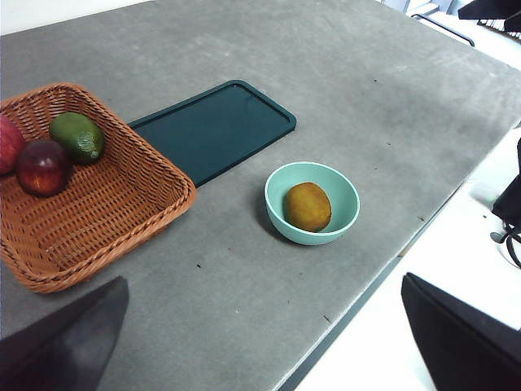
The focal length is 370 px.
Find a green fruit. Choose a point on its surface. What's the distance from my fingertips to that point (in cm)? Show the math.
Where the fingertips would meet: at (269, 284), depth ~ 12.3 cm
Green fruit: at (73, 129), depth ~ 46.7 cm
Forward = object depth - fingertip depth = 46.7 - 12.3 = 34.4 cm
Right of the fingertips ~ -24.3 cm
Down from the fingertips ~ -11.3 cm
Straight-line distance = sqrt(forward**2 + right**2 + down**2) = sqrt(34.4**2 + (-24.3)**2 + (-11.3)**2) = 43.6 cm
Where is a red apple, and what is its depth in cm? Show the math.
Pixel: (44, 166)
Opposite edges: (44, 140), (44, 196)
Apparent size = 196 - 140 = 56 px
True size ~ 6.6 cm
Distance = focal length * true size / apparent size = 370 * 6.6 / 56 = 43.6 cm
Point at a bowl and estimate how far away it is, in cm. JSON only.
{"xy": [340, 191], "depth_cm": 49.9}
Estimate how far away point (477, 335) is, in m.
0.08
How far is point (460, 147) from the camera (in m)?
0.66
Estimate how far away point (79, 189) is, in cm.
47.2
